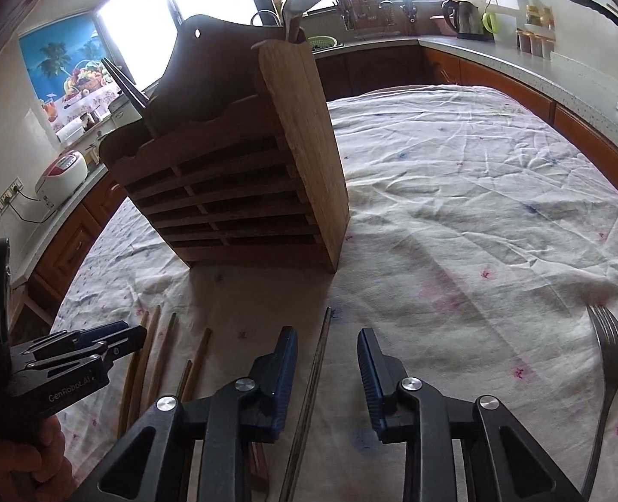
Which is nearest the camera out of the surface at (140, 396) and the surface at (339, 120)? surface at (140, 396)
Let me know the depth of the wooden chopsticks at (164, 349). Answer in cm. 16.8
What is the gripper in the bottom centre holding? Nothing, its jaws are open.
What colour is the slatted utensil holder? The slatted utensil holder is brown.
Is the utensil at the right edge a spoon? No, the utensil at the right edge is a fork.
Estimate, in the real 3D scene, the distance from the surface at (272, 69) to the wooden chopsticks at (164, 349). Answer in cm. 19.1
